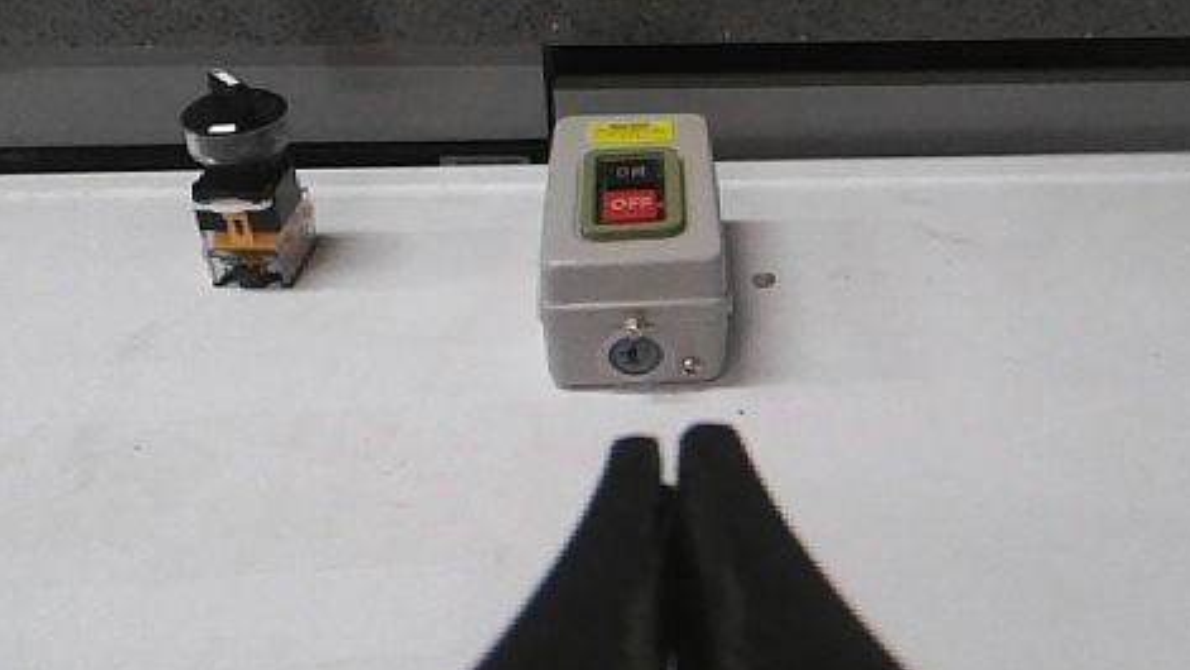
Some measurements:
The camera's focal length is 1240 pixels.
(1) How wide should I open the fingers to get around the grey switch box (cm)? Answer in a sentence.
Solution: The physical width of the grey switch box comes out to 5.5 cm.
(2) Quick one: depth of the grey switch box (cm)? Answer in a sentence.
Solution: The z-distance from the camera to the grey switch box is 37.6 cm.
